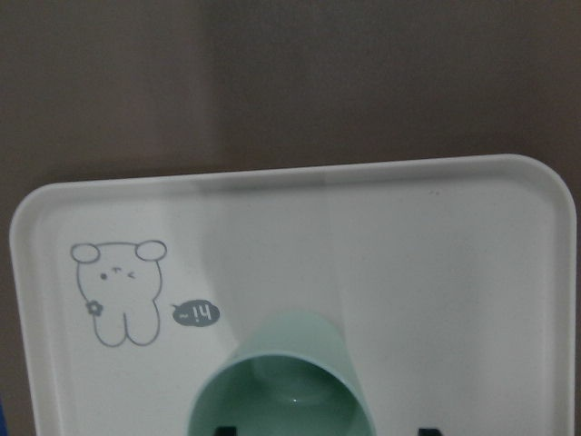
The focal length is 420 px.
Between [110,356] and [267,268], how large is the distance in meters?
0.121

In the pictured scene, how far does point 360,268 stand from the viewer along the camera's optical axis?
0.254 meters

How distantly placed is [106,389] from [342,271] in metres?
0.175

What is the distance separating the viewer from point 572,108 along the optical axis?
0.233m

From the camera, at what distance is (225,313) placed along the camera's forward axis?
263 millimetres

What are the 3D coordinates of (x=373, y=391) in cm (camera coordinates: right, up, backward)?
(5.1, -10.8, -25.8)

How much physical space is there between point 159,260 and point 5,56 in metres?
0.161

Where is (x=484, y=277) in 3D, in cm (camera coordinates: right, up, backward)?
(11.3, -3.6, -24.5)

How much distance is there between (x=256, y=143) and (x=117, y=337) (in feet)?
0.506

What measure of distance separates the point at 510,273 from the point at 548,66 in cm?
11.8

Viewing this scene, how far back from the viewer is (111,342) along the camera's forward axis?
0.273 m

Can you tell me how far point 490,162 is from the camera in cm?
24.0

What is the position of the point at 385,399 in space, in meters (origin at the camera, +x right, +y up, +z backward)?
(0.058, -0.112, -0.257)

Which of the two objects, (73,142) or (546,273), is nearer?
(546,273)

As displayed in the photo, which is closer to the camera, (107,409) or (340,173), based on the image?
(340,173)

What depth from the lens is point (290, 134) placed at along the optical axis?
25.2cm

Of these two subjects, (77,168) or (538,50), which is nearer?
(538,50)

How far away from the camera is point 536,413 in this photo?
24.4 centimetres

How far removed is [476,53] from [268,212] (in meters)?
0.150

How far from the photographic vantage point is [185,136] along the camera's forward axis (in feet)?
0.841

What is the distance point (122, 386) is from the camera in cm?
27.5
